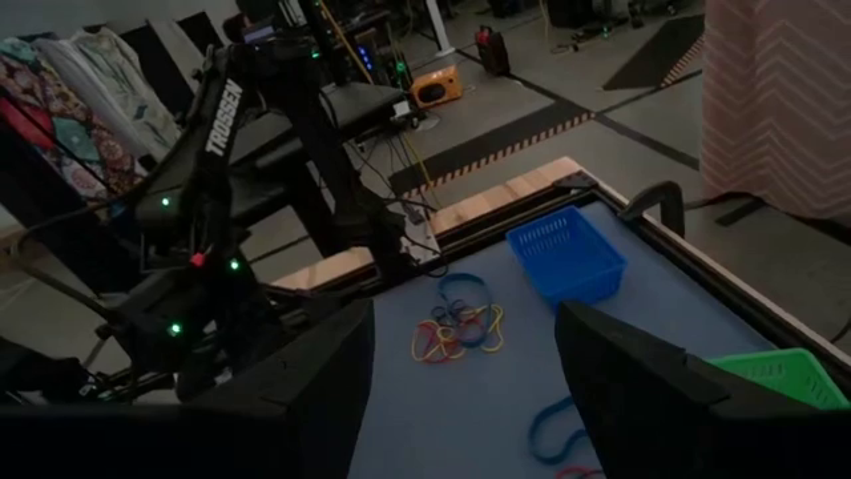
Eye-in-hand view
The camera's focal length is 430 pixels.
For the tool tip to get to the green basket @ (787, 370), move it 308 millimetres to the right, 185 millimetres down and 221 millimetres forward.
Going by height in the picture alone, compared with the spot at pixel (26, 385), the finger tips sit higher.
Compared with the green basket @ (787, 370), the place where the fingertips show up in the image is higher.
